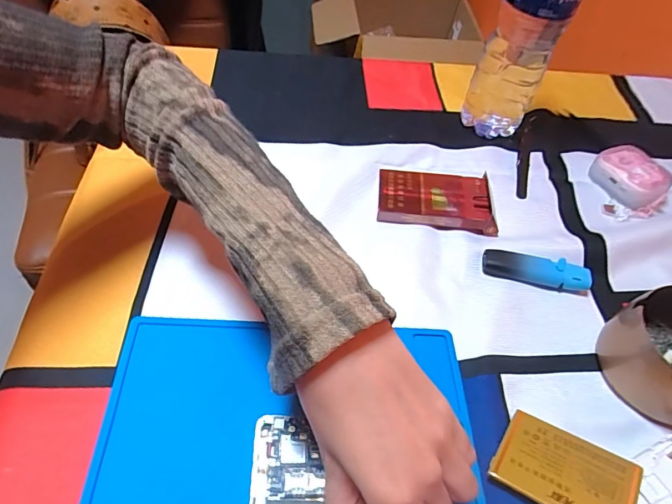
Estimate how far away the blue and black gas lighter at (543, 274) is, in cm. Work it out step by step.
Endpoints: (481, 264), (592, 279)
True size ≈ 9.1 cm
Size in the image = √((592 − 481)² + (279 − 264)²) = 112 px
Focal length ≈ 450 px
Depth = focal length × true size / size in the image = 450 × 9.1 / 112 = 36.6 cm
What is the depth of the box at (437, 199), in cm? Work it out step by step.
Endpoints: (378, 199), (492, 207)
True size ≈ 10.2 cm
Size in the image = √((492 − 378)² + (207 − 199)²) = 114 px
Depth = focal length × true size / size in the image = 450 × 10.2 / 114 = 40.3 cm
